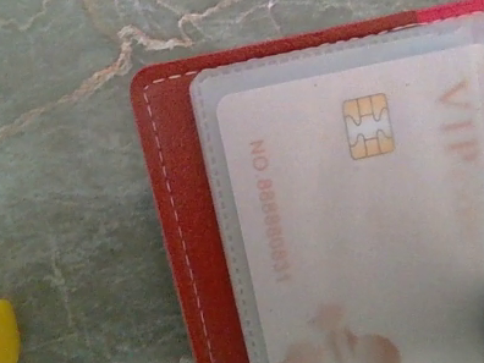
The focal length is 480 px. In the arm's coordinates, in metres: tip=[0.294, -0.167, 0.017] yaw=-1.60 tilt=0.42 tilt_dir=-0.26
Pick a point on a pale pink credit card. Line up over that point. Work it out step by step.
Pale pink credit card: at (374, 230)
Where the gripper would land: (248, 302)
Error right in the picture ≈ 0.026 m
Error up in the picture ≈ 0.014 m
Picture right, in the arm's axes = (cos(yaw), sin(yaw)) = (cos(-1.60), sin(-1.60)) = (-0.029, -1.000)
Picture up, in the arm's axes = (-sin(yaw), cos(yaw)) = (1.000, -0.029)
Move = error right × picture right + error up × picture up = 0.026 × (-0.029, -1.000) + 0.014 × (1.000, -0.029) = (0.013, -0.026) m
Goal = tip + move = (0.294, -0.167) + (0.013, -0.026) = (0.307, -0.193) m
Length of the move = √(0.013² + (-0.026)²) = 0.029 m
Lined up to begin with (within 0.02 m)? 0.029 ≥ 0.02, so no
